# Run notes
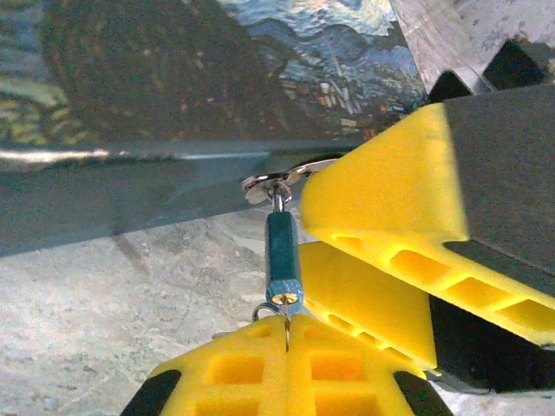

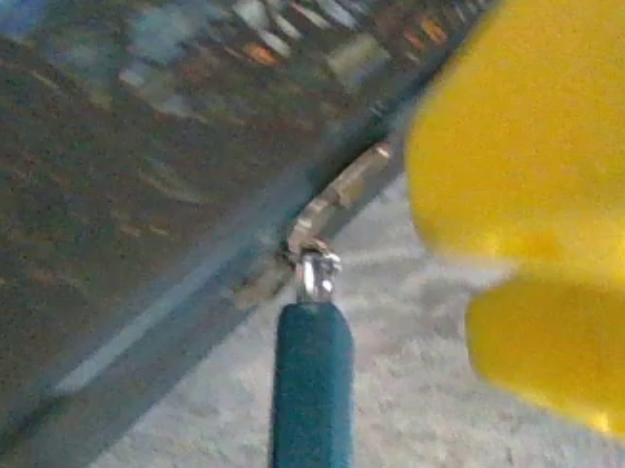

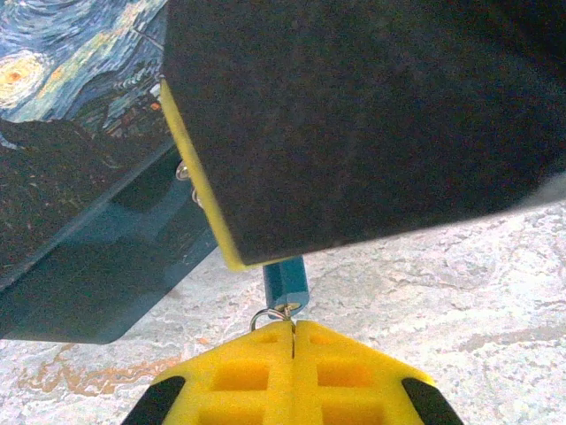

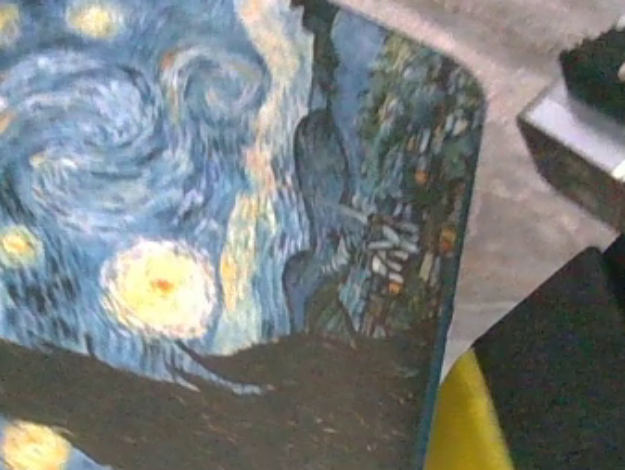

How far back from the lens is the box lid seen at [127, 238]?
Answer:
~14.5 cm
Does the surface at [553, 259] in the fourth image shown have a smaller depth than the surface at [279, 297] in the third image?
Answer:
no
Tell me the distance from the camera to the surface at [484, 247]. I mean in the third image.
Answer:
~14.7 cm
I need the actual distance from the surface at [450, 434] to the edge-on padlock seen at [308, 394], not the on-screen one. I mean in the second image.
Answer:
~6.3 cm
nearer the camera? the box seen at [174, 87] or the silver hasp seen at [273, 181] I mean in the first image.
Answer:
the box
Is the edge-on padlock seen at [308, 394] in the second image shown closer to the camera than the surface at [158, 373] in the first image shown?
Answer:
no
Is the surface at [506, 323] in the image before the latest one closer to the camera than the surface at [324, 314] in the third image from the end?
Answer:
no
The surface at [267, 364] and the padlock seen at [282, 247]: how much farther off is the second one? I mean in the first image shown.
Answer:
~3.1 cm
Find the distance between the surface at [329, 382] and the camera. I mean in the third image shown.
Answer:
~7.3 cm
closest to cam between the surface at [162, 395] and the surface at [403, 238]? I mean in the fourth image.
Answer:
the surface at [162, 395]
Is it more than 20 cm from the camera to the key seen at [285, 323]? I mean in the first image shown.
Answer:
no
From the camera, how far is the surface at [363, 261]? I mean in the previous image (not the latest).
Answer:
~15.0 cm
